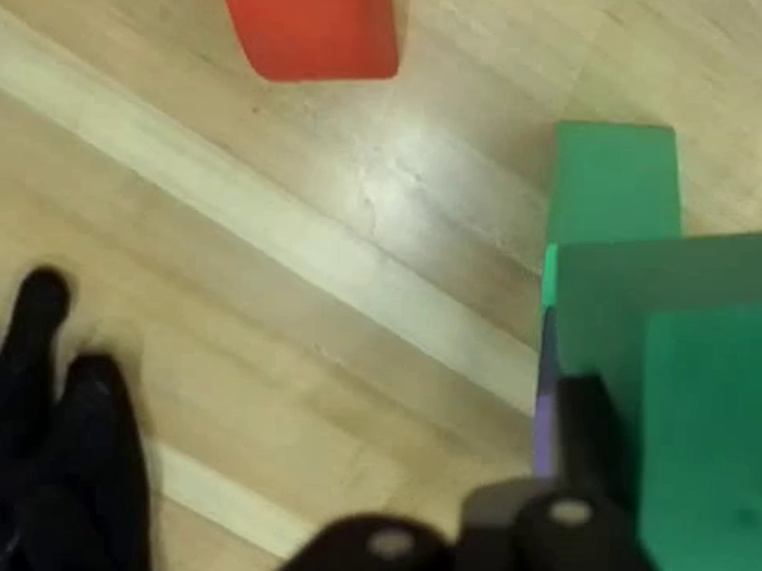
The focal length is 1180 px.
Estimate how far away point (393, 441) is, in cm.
45.9
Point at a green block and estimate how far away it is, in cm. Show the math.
Location: (615, 204)
Edge pixels: (549, 214), (679, 222)
Apparent span = √((679 - 549)² + (222 - 214)²) = 130 px
True span ≈ 3.6 cm
Depth = focal length × true span / apparent span = 1180 × 3.6 / 130 = 32.7 cm
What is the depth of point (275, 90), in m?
0.374
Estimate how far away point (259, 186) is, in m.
0.396
